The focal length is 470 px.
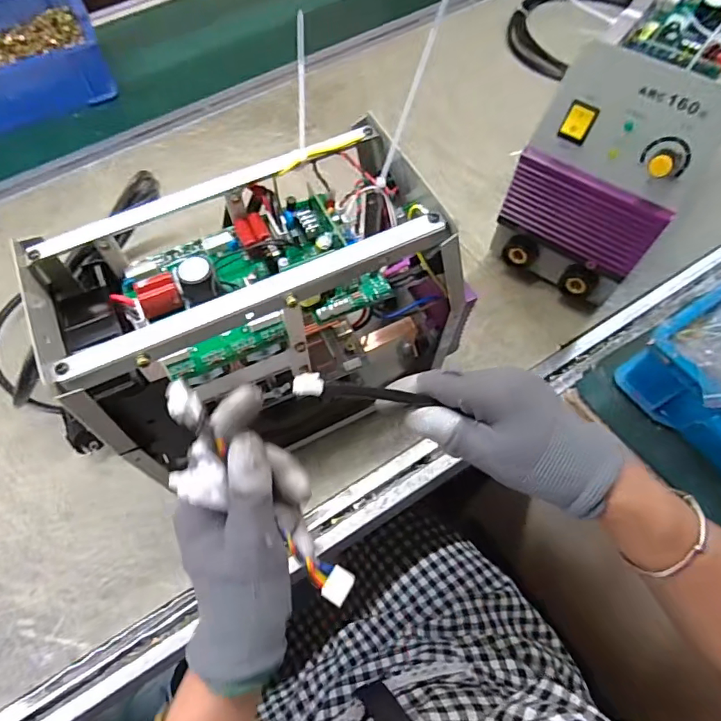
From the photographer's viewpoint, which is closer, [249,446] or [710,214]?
[249,446]

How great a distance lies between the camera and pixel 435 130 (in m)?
0.74

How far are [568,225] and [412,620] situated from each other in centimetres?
47.9

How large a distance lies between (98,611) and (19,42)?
863mm

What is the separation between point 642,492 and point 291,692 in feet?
1.70

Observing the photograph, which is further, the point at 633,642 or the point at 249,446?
the point at 633,642

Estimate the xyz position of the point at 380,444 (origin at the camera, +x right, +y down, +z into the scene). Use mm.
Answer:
(19, 92, 493)

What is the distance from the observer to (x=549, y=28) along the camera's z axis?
2.693 feet

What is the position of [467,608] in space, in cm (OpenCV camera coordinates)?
(12.3, 29.4, 53.7)

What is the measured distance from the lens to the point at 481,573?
23.29 inches

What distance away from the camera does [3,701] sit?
0.37m

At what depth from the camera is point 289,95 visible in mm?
757

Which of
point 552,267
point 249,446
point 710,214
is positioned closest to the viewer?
point 249,446

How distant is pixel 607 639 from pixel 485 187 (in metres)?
0.73

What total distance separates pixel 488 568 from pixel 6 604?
0.53 m

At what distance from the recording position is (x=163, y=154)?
0.71 meters

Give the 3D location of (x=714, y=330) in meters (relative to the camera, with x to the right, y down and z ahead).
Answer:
(0.320, -0.024, 0.446)

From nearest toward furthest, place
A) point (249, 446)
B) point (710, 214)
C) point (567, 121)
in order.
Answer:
point (249, 446), point (567, 121), point (710, 214)

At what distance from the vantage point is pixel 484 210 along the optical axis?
65.9cm

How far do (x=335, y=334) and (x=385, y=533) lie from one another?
0.33m

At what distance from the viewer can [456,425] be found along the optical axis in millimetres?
305

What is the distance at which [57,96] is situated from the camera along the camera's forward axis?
74.2 cm

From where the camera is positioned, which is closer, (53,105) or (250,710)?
(250,710)
